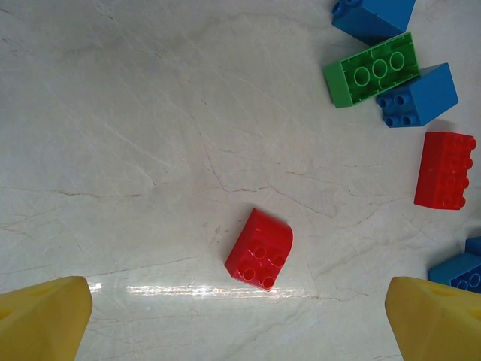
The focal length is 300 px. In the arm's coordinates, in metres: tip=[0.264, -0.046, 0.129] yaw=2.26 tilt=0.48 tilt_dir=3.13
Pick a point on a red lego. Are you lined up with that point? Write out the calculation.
Red lego: pixel (259, 249)
Spot straight below the gripper: (184, 219)
Offset right in the picture ≈ 0.046 m
Offset up in the picture ≈ -0.020 m
Picture right, in the arm's axes = (cos(yaw), sin(yaw)) = (cos(2.26), sin(2.26)) = (-0.636, 0.772)
Picture up, in the arm's axes = (-sin(yaw), cos(yaw)) = (-0.772, -0.636)
Move = offset right × picture right + offset up × picture up = 0.046 × (-0.636, 0.772) + (-0.020) × (-0.772, -0.636) = (-0.014, 0.048) m
Target = tip + move = (0.264, -0.046) + (-0.014, 0.048) = (0.250, 0.002) m
Length of the move = √((-0.014)² + 0.048²) = 0.050 m
Lined up (within 0.02 m)? 0.050 ≥ 0.02, so no
